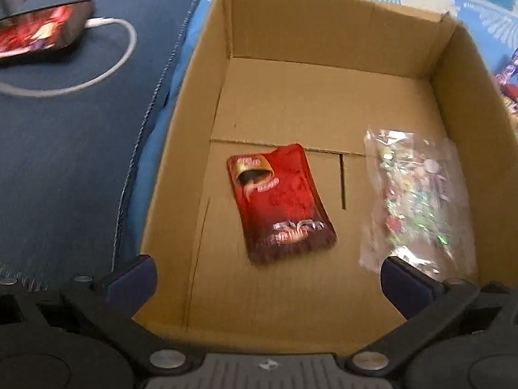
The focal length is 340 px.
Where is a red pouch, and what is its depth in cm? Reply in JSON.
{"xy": [281, 204], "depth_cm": 30.9}
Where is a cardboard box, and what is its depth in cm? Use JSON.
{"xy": [508, 143], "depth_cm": 25.5}
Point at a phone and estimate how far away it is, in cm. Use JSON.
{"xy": [21, 39], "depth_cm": 23.2}
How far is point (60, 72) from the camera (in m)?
0.237
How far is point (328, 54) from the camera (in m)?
0.403
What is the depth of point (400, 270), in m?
0.120
